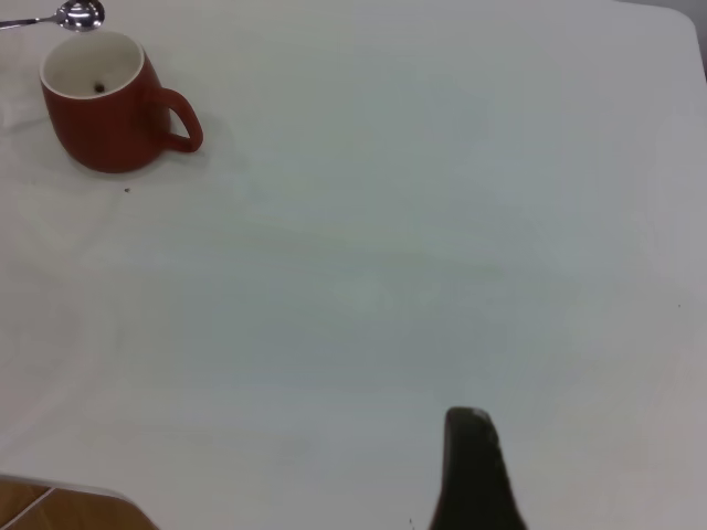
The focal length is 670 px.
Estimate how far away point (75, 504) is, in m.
0.447
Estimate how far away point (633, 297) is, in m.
0.531
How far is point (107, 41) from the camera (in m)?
0.541
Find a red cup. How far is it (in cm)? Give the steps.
Position in the image: (106, 116)
Endpoints: (98, 31), (139, 167)
Size in pixels = sqrt((139 - 98)^2 + (167 - 31)^2) = 142 px
Real size ≈ 11.1 cm
Depth = focal length * real size / size in pixels = 670 * 11.1 / 142 = 52.4 cm
